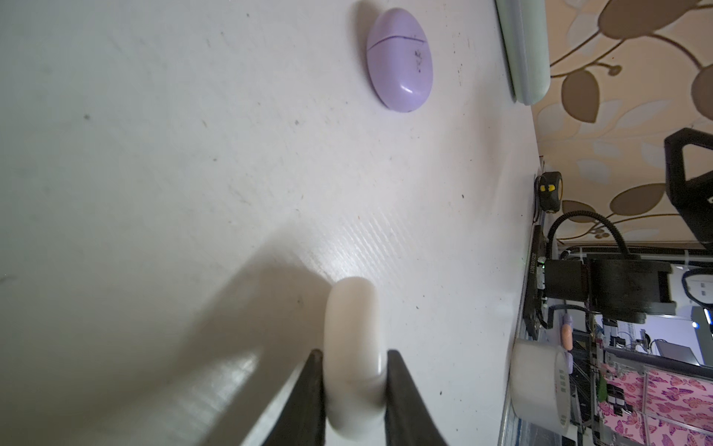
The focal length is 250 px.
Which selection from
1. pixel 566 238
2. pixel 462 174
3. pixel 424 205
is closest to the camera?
pixel 424 205

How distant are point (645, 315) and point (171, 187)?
0.509 meters

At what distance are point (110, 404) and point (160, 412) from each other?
0.012 m

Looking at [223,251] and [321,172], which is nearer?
[223,251]

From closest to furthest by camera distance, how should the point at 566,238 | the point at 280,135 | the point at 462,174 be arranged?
1. the point at 280,135
2. the point at 462,174
3. the point at 566,238

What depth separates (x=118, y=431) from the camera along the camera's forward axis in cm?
6.3

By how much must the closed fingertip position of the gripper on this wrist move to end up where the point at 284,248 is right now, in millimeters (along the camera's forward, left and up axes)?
(2, 27, 41)

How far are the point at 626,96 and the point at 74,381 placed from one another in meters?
0.766

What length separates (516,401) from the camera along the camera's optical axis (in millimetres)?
310

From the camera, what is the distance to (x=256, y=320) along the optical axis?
0.293 feet

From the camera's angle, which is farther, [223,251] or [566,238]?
[566,238]

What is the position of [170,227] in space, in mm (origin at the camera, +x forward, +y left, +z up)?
(70, 53, -1)

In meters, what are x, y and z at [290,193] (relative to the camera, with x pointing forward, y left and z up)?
(0.098, 0.026, 0.010)

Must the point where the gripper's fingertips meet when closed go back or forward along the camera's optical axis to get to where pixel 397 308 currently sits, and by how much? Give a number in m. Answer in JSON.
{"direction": "forward", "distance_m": 0.054}

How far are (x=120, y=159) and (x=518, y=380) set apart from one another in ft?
1.354

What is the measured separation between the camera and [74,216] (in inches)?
2.27

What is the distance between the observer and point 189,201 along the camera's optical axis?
0.241ft

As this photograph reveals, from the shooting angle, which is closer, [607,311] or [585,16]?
[607,311]

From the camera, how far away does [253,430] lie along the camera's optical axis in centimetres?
8.8

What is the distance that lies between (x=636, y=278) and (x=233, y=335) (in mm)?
476

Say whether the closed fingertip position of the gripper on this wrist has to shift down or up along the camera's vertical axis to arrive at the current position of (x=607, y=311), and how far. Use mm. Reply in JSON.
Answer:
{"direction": "down", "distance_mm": 65}

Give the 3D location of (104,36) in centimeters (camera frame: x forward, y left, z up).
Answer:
(6.2, 6.3, 4.3)

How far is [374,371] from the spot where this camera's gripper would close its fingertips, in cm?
2.4

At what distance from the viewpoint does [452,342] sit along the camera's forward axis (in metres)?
0.200

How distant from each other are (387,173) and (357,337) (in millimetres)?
92

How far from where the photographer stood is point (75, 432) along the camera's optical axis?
58mm

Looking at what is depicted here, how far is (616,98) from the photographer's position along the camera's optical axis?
0.486 metres
